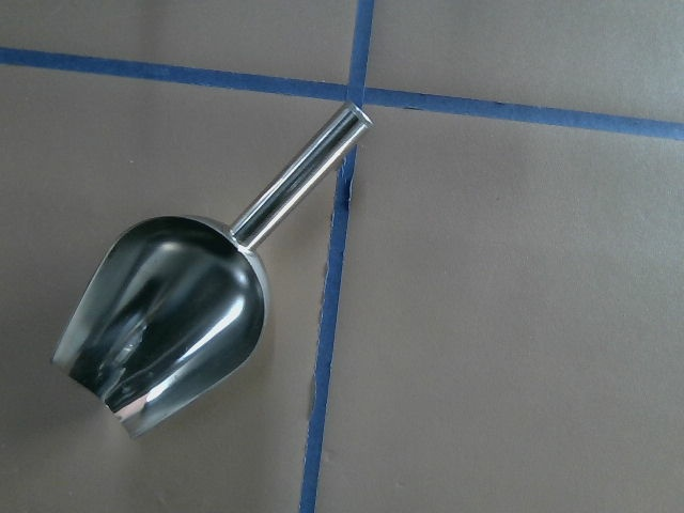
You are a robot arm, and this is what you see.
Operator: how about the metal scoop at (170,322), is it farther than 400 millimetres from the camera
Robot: No
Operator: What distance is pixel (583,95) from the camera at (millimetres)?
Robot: 304 millimetres
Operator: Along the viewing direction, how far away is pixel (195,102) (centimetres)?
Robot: 30.6 centimetres
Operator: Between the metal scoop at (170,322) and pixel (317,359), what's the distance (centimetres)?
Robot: 9.3 centimetres
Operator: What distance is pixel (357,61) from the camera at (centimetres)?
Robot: 30.4 centimetres
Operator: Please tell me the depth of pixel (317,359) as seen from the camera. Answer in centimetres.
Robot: 31.6 centimetres
